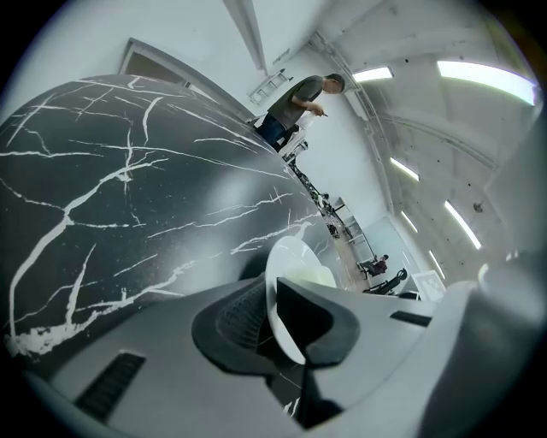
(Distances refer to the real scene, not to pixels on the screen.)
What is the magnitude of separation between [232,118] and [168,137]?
327 millimetres

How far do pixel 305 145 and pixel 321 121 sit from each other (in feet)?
4.14

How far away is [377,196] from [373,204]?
19.36 inches

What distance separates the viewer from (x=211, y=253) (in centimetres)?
10.9

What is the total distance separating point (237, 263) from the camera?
0.406ft

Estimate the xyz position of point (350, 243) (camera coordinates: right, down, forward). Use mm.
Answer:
(3474, 1232, 5188)

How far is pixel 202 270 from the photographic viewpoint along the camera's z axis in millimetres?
95

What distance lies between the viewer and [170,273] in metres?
0.07

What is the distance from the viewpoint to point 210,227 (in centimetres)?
12.4

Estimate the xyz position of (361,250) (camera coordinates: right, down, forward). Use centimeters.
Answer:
(382.6, 148.3, 481.6)

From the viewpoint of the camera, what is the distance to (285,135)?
2.28 m

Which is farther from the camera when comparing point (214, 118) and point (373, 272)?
point (373, 272)

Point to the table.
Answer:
(110, 188)

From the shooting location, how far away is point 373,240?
16.715 ft

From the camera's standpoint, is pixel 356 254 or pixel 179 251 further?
pixel 356 254

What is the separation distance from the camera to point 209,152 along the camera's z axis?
186 mm

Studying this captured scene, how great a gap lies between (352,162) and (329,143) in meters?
1.22

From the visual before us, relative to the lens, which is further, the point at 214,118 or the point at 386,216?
the point at 386,216
